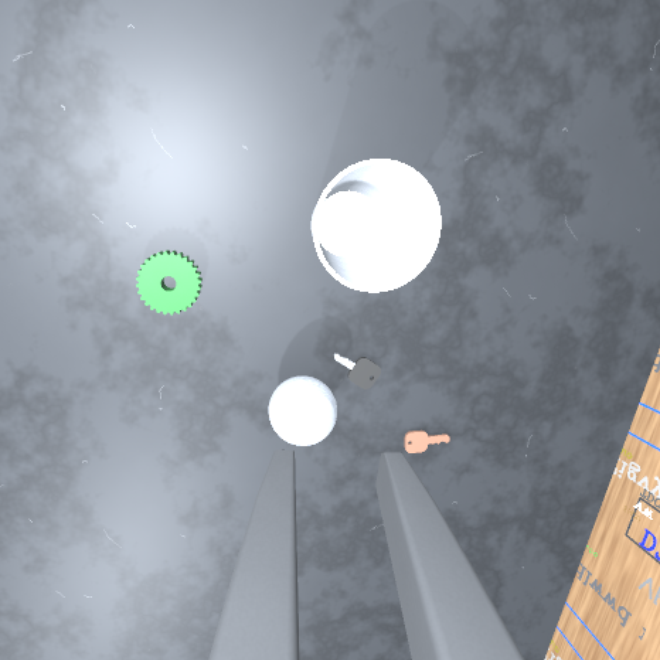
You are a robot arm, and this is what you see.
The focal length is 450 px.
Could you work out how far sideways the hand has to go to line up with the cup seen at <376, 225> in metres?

right 0.06

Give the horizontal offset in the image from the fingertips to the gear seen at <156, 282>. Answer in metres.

left 0.12

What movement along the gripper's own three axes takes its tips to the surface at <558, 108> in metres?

right 0.21, up 0.08, forward 0.31

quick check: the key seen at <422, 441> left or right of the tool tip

right

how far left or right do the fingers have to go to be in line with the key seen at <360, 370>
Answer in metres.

right 0.05

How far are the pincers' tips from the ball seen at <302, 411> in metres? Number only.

0.21

